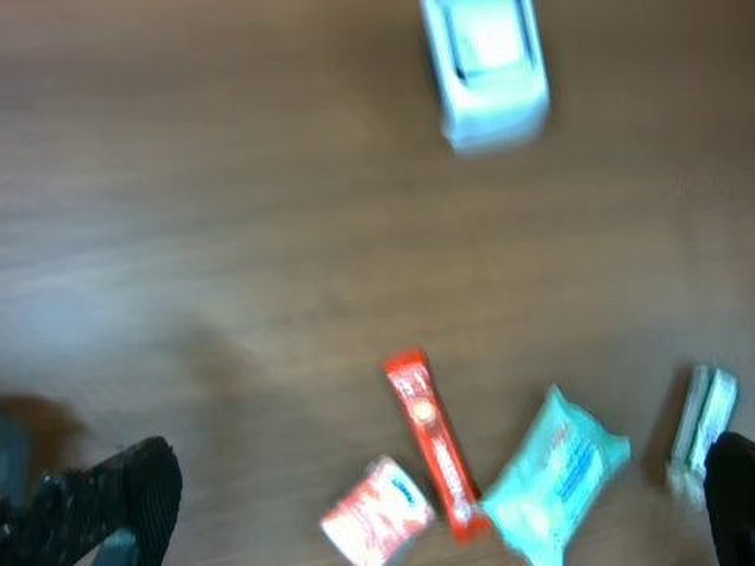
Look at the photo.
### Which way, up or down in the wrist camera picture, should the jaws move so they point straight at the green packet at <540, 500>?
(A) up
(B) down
(B) down

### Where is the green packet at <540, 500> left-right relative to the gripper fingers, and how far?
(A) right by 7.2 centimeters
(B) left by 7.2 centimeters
(A) right by 7.2 centimeters

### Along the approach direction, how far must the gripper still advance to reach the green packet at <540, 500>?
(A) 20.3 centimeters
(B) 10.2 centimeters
(A) 20.3 centimeters

